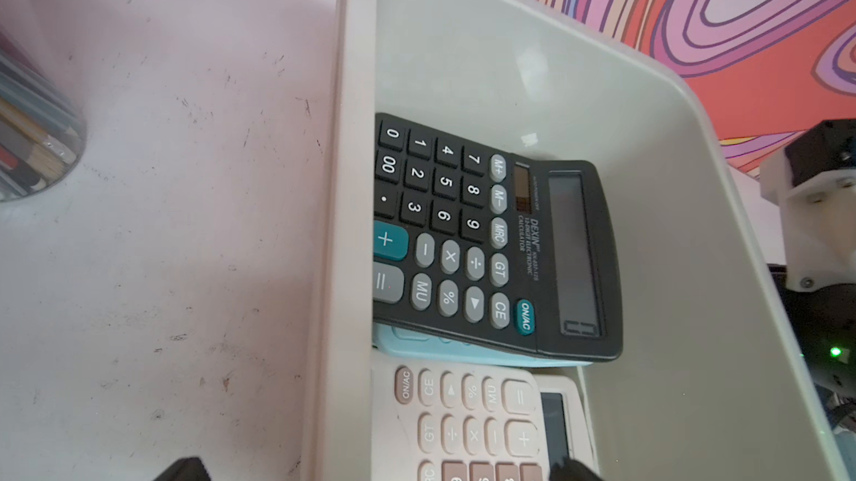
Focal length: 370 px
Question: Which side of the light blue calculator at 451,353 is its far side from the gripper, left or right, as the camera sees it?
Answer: right

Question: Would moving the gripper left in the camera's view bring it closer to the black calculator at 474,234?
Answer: no

